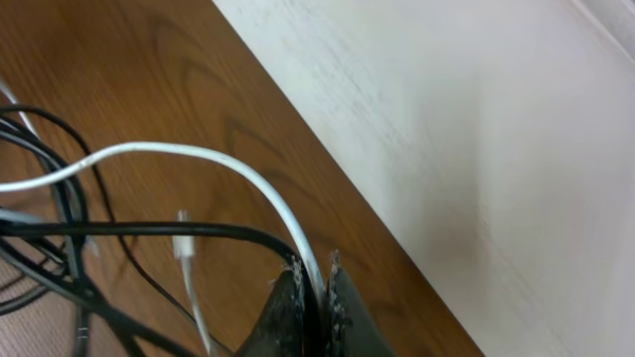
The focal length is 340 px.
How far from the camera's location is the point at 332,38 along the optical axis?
406 millimetres

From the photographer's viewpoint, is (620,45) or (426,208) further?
(426,208)

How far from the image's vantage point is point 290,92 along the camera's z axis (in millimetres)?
533

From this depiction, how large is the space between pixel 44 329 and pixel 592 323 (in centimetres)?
56.1

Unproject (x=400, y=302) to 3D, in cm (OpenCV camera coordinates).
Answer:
(12.0, 17.9, 49.8)

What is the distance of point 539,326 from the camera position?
0.400m

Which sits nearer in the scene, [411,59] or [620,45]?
[620,45]

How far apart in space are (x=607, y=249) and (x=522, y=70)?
0.172 m

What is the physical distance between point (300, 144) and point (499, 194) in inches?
11.17

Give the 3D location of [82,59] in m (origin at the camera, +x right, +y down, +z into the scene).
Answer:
(-0.320, -0.162, 0.454)

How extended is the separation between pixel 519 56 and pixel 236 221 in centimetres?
35.9

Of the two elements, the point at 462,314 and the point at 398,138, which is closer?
the point at 398,138

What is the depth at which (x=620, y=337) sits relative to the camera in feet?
1.091

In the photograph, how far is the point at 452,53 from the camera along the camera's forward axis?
1.006 ft

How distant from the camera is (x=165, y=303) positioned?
1.296 ft

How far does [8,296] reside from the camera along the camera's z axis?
1.140ft

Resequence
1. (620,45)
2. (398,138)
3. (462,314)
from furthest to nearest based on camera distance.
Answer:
1. (462,314)
2. (398,138)
3. (620,45)

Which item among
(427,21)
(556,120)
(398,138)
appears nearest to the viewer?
(556,120)

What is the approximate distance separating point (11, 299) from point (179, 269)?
0.163m

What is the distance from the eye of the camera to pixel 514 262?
1.247ft

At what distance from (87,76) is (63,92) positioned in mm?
36

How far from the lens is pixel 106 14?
487 millimetres

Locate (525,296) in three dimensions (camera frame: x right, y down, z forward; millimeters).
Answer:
(236, 134, 393)
